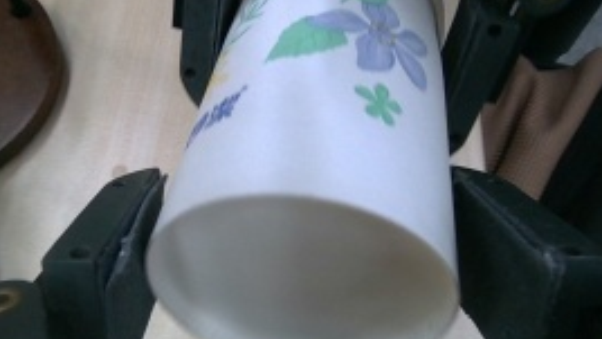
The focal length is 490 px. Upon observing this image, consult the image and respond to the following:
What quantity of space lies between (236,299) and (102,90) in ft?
0.501

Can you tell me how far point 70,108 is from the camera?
19.2 centimetres

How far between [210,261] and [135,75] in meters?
0.156

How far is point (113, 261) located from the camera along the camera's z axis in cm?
6.7

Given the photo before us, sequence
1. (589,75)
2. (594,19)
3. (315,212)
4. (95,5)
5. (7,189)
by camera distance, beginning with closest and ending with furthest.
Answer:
(315,212) → (7,189) → (95,5) → (589,75) → (594,19)

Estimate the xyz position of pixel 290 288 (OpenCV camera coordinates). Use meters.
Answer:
(-0.002, 0.018, 0.072)

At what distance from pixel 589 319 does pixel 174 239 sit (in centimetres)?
5.6

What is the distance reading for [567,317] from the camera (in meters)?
0.065

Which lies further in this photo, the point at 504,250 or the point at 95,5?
the point at 95,5

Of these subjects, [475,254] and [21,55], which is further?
[21,55]

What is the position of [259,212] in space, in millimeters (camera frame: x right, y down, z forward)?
(-6, 5, 63)

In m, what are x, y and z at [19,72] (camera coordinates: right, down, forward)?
(-0.112, -0.038, 0.183)

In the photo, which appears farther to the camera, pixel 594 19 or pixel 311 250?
pixel 594 19

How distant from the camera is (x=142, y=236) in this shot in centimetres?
7.6

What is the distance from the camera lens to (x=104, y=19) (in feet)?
0.698

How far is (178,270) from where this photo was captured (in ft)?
0.239

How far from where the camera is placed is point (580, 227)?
0.261m

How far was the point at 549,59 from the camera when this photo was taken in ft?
1.497

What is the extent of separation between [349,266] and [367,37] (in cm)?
3.8

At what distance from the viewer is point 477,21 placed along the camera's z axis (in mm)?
108

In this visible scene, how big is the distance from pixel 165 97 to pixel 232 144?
0.144 m

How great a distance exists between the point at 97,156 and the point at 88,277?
5.36 inches

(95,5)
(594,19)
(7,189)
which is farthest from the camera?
(594,19)
